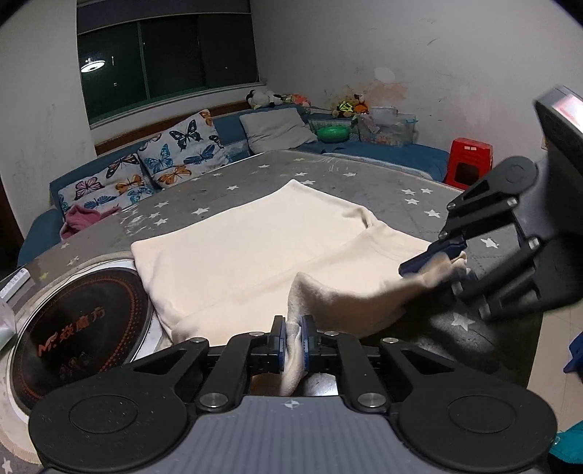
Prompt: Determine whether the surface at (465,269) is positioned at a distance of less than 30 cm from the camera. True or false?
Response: true

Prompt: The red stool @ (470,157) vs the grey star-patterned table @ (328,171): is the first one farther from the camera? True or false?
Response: true

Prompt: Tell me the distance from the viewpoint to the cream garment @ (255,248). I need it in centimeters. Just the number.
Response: 30.4

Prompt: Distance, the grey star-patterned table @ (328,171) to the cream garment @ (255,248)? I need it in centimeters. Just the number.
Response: 28.8

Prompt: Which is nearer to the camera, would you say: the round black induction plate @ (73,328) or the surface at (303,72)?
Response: round black induction plate @ (73,328)

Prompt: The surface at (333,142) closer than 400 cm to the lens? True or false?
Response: true

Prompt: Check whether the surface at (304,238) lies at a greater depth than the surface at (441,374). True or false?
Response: true

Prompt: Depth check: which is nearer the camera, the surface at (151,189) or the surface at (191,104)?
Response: surface at (151,189)

